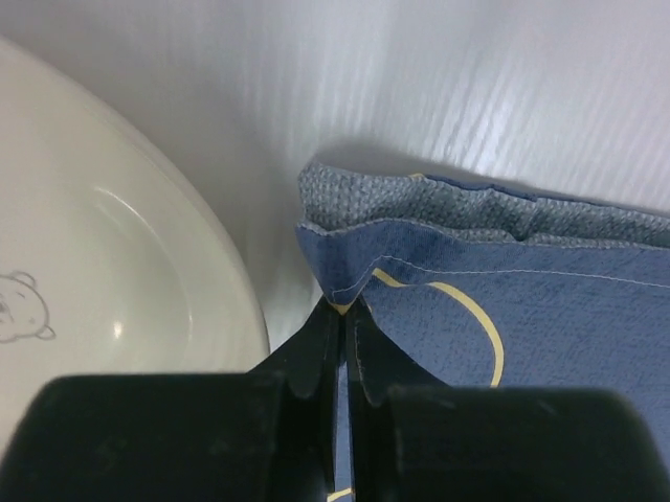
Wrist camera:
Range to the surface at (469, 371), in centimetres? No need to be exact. The depth is 16 cm.
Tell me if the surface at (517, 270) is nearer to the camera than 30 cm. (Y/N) Y.
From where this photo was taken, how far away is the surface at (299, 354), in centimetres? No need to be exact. 9 cm, roughly.
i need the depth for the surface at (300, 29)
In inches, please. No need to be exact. Approximately 4 in.
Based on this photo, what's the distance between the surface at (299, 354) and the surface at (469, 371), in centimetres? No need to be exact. Around 10 cm.
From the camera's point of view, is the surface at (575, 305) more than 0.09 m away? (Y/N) Y.
